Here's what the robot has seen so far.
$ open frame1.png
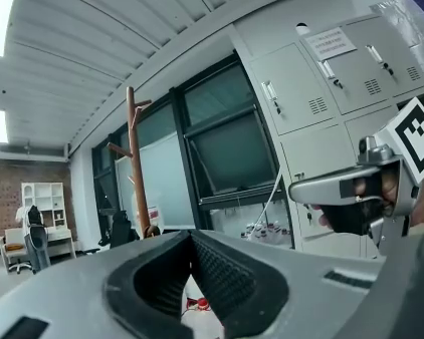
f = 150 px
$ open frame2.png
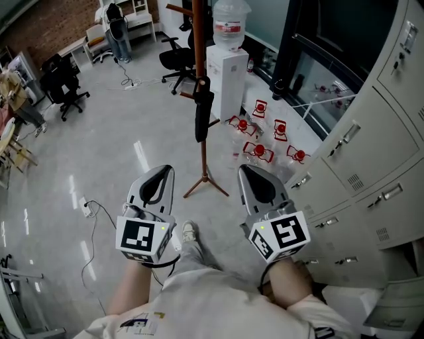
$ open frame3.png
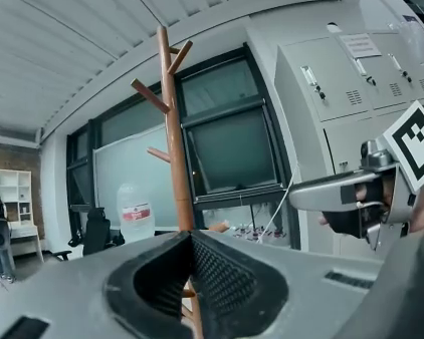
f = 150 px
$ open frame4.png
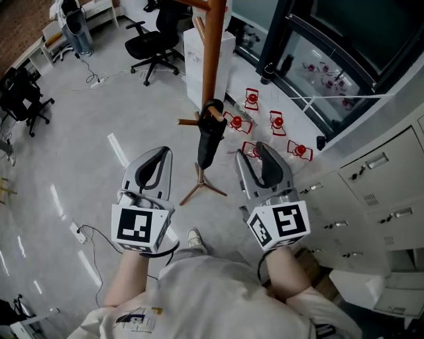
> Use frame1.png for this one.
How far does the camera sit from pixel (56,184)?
261.8 cm
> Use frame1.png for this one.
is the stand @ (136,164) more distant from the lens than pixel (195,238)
Yes
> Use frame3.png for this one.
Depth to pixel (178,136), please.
30.2 cm
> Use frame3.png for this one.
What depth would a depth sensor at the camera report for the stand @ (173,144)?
29.7 cm
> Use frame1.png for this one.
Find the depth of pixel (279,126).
67.0 cm
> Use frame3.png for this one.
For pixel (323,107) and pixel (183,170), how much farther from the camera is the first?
27.7 cm
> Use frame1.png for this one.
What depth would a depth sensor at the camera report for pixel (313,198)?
15.2 cm
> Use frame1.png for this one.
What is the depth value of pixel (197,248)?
9.9 cm
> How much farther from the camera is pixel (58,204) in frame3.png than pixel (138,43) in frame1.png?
72.0 cm
